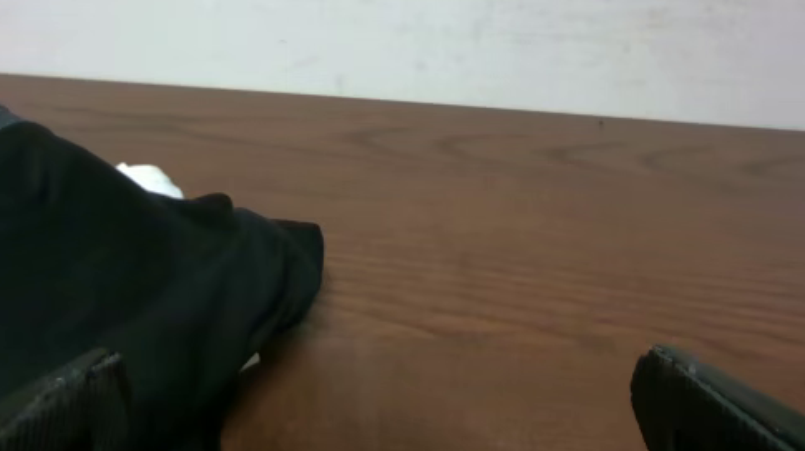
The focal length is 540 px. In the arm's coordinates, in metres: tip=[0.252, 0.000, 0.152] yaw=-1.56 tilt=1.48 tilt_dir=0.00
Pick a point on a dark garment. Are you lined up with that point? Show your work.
Dark garment: pixel (27, 264)
Going straight down, the gripper lands: below the picture
Gap right in the picture ≈ -0.138 m
Gap up in the picture ≈ 0.103 m
Picture right, in the arm's axes = (cos(yaw), sin(yaw)) = (cos(-1.56), sin(-1.56)) = (0.011, -1.000)
Picture up, in the arm's axes = (-sin(yaw), cos(yaw)) = (1.000, 0.011)
Move = gap right * picture right + gap up * picture up = -0.138 * (0.011, -1.000) + 0.103 * (1.000, 0.011) = (0.101, 0.139) m
Target = tip + move = (0.252, 0.000) + (0.101, 0.139) = (0.353, 0.139) m
Distance to move = sqrt(0.101^2 + 0.139^2) = 0.172 m
Lined up (within 0.02 m)? 0.172 >= 0.02, so no
